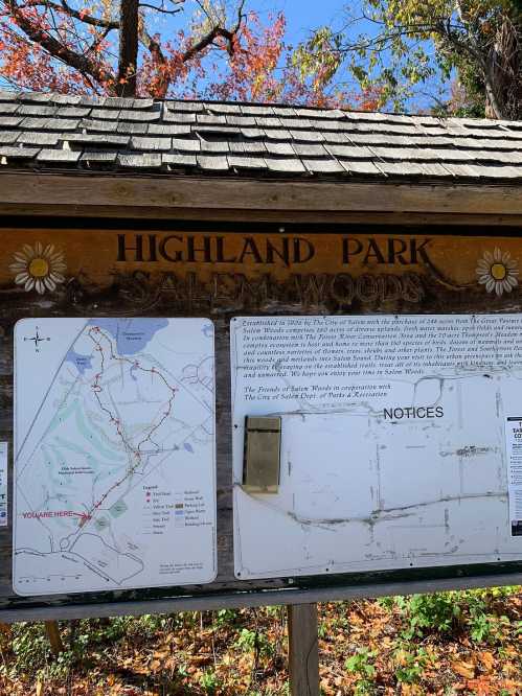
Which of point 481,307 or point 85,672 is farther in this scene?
point 85,672

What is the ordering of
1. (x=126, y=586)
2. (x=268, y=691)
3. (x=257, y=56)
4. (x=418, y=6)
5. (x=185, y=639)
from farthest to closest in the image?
(x=257, y=56), (x=418, y=6), (x=185, y=639), (x=268, y=691), (x=126, y=586)

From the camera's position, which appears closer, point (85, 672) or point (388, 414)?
point (388, 414)

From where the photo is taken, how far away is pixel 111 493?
2.65 metres

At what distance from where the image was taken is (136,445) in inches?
106

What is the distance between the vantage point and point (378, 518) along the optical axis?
2811mm

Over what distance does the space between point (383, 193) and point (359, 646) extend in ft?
13.5

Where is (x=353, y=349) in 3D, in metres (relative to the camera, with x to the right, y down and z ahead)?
(0.49, 0.01, 2.84)

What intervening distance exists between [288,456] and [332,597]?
2.38 ft

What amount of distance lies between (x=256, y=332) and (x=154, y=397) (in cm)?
62

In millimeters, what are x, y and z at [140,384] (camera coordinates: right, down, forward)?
(-608, 182, 2713)

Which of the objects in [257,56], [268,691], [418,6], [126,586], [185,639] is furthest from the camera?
[257,56]

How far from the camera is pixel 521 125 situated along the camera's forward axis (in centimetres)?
375

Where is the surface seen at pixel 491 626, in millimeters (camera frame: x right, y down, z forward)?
(2044, 2476, 4770)

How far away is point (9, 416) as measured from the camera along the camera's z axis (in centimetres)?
263

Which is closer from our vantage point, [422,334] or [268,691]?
[422,334]

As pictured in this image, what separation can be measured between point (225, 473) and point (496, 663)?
3.34 metres

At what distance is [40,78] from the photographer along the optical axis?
33.7 feet

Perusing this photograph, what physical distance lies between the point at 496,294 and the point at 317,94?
943 centimetres

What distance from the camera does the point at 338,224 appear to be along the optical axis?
2910 millimetres

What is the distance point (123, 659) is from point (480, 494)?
3.61 meters

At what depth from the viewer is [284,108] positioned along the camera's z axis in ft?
11.9

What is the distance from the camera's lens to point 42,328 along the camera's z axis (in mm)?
2672
